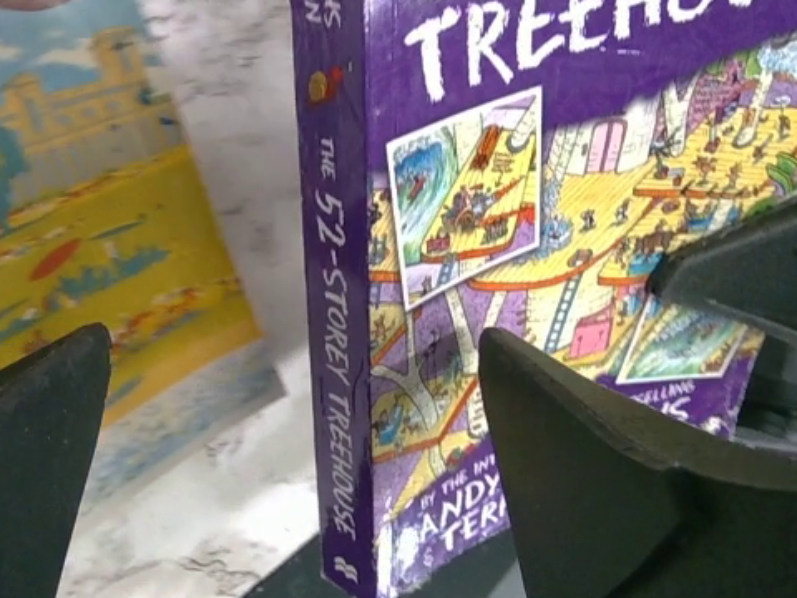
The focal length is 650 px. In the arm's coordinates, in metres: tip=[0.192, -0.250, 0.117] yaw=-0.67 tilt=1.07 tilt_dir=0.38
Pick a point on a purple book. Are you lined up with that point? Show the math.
Purple book: at (573, 58)
Where the gripper would land if lowered straight down: (293, 341)
Error right in the picture ≈ 0.030 m
Error up in the picture ≈ 0.059 m
Picture right, in the arm's axes = (cos(yaw), sin(yaw)) = (cos(-0.67), sin(-0.67)) = (0.784, -0.621)
Picture up, in the arm's axes = (-sin(yaw), cos(yaw)) = (0.621, 0.784)
Move = error right × picture right + error up × picture up = 0.030 × (0.784, -0.621) + 0.059 × (0.621, 0.784) = (0.060, 0.028) m
Goal = tip + move = (0.192, -0.250) + (0.060, 0.028) = (0.252, -0.222) m
Length of the move = √(0.060² + 0.028²) = 0.066 m
Lined up (within 0.02 m)? 0.066 ≥ 0.02, so no
